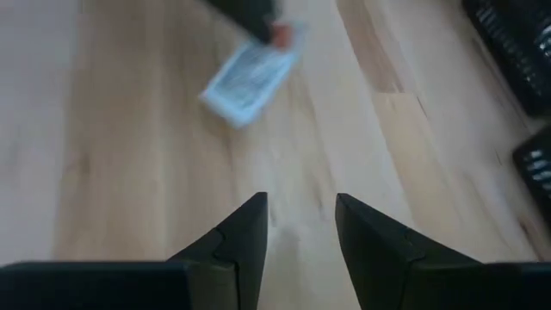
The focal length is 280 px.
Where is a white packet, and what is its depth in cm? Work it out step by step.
Location: (242, 89)
Edge pixels: (237, 51), (279, 84)
Size in the image = √((279 − 237)² + (84 − 51)²) = 53 px
True size ≈ 2.5 cm
Distance = focal length × true size / size in the image = 280 × 2.5 / 53 = 13.2 cm
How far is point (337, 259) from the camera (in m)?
0.14
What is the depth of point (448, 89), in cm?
21.1
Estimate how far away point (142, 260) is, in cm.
11.9
